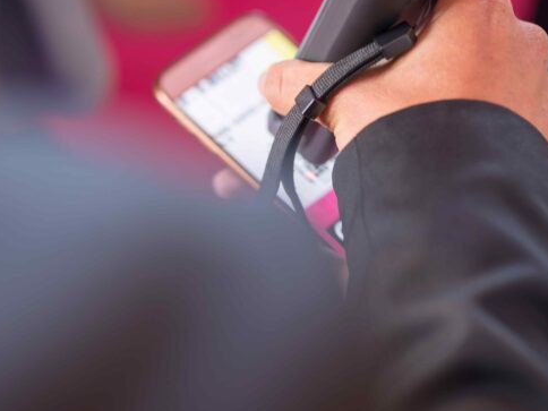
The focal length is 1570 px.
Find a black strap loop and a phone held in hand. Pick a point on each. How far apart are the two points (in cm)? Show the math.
Black strap loop: pixel (316, 108), depth: about 69.2 cm
Phone held in hand: pixel (245, 111), depth: about 80.8 cm
Gap across the image: about 3.0 cm
Depth gap = 80.8 - 69.2 = 11.6 cm
Distance = sqrt(gap across the image^2 + depth gap^2) = sqrt(3.0^2 + 11.6^2) = 12.0 cm
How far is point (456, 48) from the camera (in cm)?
67.0
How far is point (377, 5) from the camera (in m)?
0.681
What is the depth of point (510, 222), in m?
0.632
